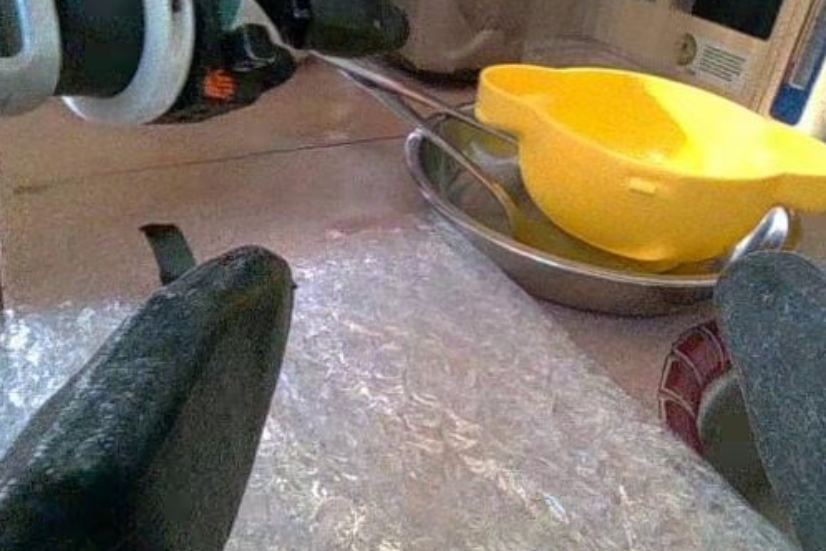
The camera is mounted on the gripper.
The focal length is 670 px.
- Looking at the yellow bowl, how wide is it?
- 11.9 centimeters
